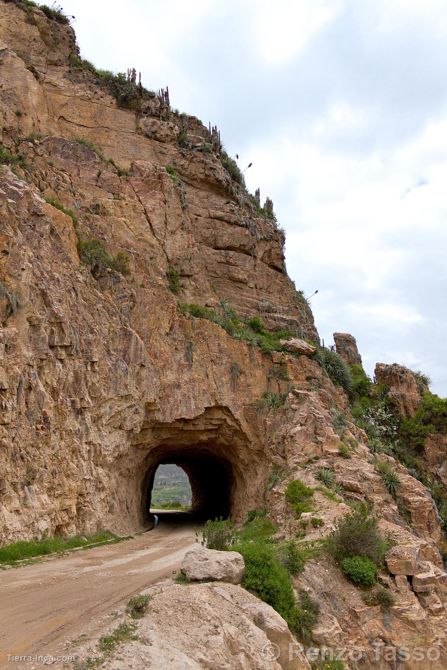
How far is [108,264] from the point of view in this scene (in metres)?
22.0

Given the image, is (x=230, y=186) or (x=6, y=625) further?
(x=230, y=186)

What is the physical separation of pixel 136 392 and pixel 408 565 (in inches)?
533

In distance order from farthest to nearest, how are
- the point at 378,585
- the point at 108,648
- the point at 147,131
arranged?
the point at 147,131 > the point at 378,585 > the point at 108,648

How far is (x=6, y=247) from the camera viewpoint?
16234 millimetres

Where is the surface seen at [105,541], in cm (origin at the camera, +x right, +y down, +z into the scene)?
(-483, 844, 1727)

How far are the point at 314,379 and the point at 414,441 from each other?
902cm

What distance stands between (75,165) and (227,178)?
39.1 ft

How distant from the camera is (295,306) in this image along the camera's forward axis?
33875mm

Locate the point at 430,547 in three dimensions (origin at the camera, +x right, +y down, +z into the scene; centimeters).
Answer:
(761, 784, 1555)

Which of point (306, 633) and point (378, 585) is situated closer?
point (306, 633)

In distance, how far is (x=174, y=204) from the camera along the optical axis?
2795 cm

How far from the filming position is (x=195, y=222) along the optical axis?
30.2 meters

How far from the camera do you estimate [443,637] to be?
1185 centimetres

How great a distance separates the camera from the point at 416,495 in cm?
2078

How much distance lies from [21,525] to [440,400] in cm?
2757

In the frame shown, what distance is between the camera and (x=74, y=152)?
25766mm

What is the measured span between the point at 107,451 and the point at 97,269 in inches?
355

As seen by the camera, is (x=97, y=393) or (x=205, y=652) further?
(x=97, y=393)

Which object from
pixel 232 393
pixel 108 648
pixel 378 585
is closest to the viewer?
pixel 108 648

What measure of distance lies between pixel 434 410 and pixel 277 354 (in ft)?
41.2

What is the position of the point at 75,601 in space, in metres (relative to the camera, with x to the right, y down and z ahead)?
(-3.16, 5.70, 9.02)

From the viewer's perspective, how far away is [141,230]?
83.9 feet
